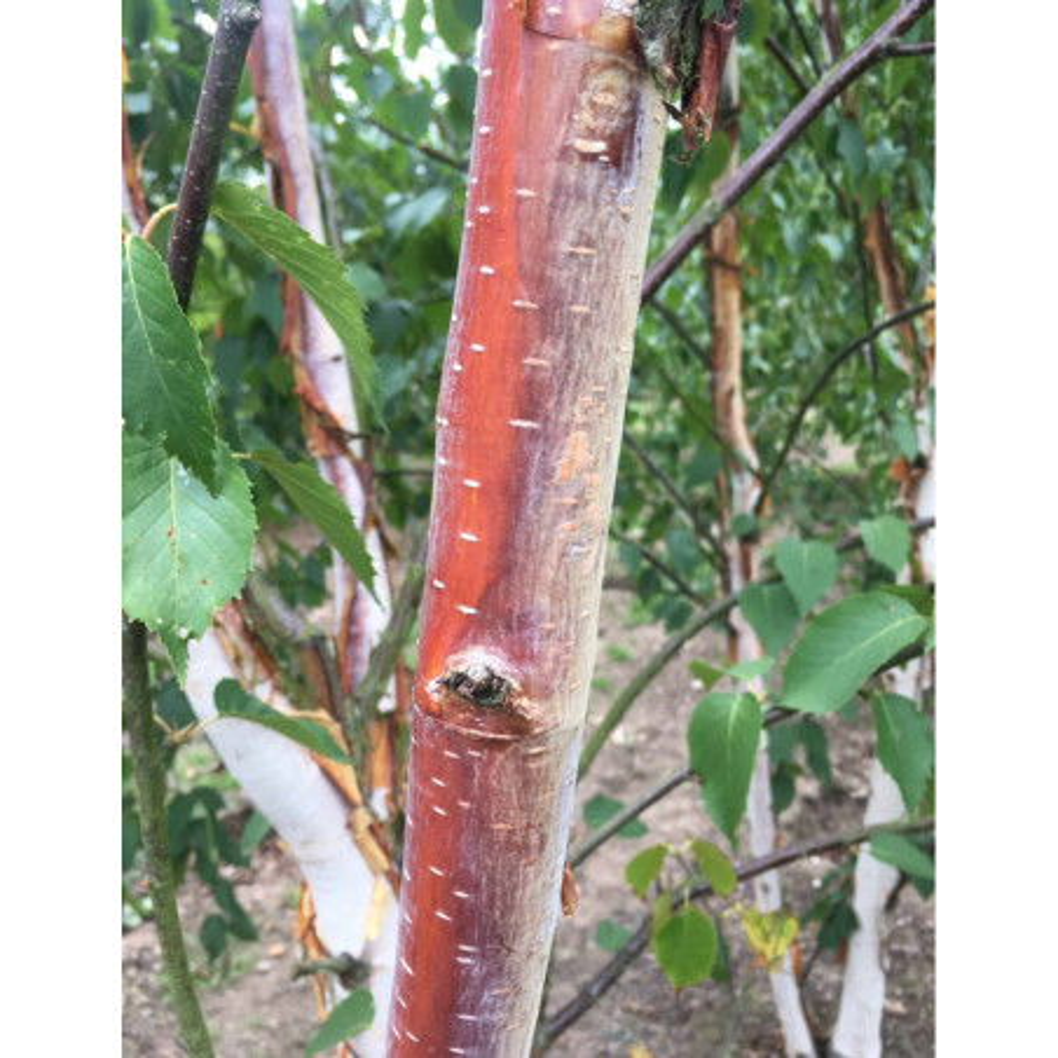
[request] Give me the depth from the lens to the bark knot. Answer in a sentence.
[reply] In this image, the depth of the bark knot is roughly 46.1 centimetres.
